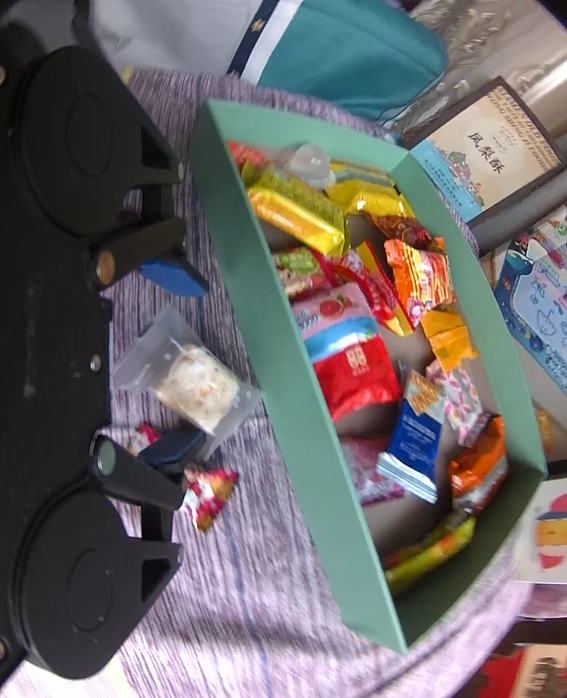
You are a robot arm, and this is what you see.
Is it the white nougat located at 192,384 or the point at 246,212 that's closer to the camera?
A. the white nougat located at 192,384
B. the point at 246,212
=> A.
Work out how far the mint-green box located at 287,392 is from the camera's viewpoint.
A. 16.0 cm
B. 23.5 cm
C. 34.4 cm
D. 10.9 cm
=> A.
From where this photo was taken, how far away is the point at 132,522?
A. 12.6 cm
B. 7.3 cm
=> A.
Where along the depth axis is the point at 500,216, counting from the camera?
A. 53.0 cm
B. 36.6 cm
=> B.
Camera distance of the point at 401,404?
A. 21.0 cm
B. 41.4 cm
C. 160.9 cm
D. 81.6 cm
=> A.
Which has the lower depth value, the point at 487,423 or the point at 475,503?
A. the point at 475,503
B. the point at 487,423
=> A.
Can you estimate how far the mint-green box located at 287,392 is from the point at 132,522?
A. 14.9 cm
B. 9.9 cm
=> B.
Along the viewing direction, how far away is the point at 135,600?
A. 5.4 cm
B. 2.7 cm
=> A.
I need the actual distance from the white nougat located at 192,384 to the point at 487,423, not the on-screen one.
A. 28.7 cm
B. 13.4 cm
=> A.
